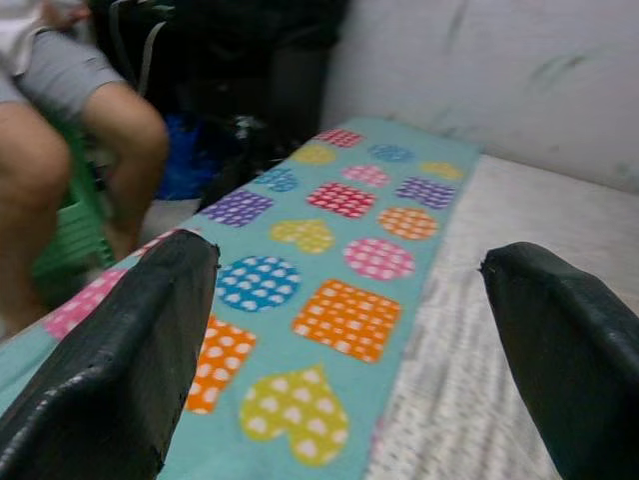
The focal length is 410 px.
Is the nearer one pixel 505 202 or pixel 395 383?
pixel 395 383

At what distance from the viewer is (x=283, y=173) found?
3.229ft

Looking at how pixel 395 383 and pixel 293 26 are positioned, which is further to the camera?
pixel 293 26

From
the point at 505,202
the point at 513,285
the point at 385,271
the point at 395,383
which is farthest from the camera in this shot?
the point at 505,202

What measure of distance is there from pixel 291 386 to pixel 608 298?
472mm

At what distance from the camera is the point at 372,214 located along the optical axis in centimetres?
87.6

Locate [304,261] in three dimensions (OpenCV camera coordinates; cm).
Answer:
(-2.6, 4.4, 71.1)

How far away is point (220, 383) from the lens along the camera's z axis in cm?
49.2

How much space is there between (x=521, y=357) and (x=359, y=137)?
119.6cm

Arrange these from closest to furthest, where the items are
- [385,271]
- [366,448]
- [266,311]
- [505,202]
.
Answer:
[366,448]
[266,311]
[385,271]
[505,202]

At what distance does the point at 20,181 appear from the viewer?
0.699 metres

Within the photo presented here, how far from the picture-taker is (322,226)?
81.5 centimetres

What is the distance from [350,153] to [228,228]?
0.496 meters

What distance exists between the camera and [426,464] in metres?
0.445

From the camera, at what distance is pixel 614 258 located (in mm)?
852

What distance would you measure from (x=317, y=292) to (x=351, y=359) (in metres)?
0.137

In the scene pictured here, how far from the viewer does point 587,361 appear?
0.216ft

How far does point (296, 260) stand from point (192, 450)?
1.159 ft

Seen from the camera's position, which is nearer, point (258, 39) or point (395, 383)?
point (395, 383)

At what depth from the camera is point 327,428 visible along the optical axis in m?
0.461

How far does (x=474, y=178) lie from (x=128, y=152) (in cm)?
87.6

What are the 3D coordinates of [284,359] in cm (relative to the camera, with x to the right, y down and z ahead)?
(-4.6, 16.1, 53.4)

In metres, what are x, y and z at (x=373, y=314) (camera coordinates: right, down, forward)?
(0.084, 0.120, 0.624)
